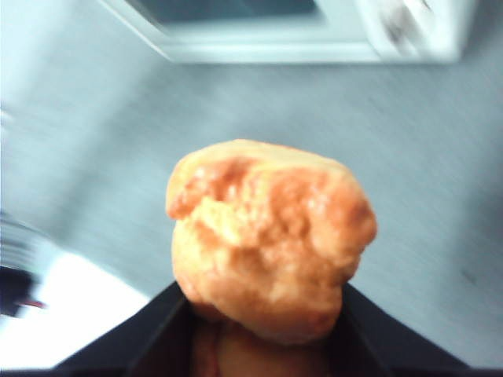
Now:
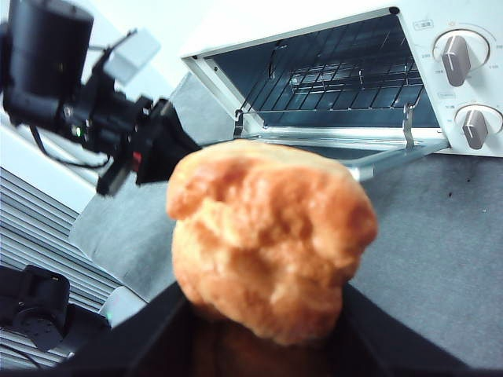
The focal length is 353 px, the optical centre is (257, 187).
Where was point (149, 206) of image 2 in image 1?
[70, 151]
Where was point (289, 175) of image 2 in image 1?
moved
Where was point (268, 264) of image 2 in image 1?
moved
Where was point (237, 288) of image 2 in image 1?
moved
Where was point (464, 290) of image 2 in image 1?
[397, 213]
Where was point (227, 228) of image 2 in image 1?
moved
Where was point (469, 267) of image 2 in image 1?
[402, 189]
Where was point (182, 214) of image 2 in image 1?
moved
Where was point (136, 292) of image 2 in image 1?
[66, 246]
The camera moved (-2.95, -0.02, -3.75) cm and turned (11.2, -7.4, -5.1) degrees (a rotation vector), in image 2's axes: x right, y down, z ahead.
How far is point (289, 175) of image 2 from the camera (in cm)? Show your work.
Match in image 1: it moved, so can't triangulate
Depth by eye ≈ 7.9 cm
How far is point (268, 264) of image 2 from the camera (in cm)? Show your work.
Match in image 1: it moved, so can't triangulate
Depth by eye ≈ 7.7 cm
